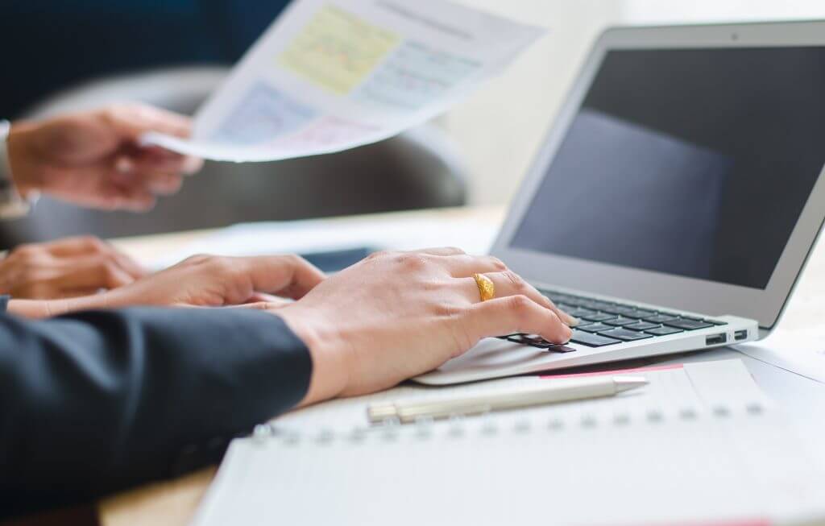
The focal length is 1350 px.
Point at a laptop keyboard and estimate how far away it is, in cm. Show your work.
Location: (612, 323)
Edges: (500, 337), (724, 321)
Span in pixels = √((724 - 500)² + (337 - 321)²) = 225 px
Actual span ≈ 11.9 cm
Distance = focal length × actual span / span in pixels = 1350 × 11.9 / 225 = 71.4 cm
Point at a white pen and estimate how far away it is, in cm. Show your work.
Location: (505, 398)
Edges: (369, 416), (646, 381)
Span in pixels = √((646 - 369)² + (416 - 381)²) = 279 px
Actual span ≈ 12.6 cm
Distance = focal length × actual span / span in pixels = 1350 × 12.6 / 279 = 61.0 cm
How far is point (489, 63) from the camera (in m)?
0.86
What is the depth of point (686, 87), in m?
0.84
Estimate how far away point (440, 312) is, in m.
0.66
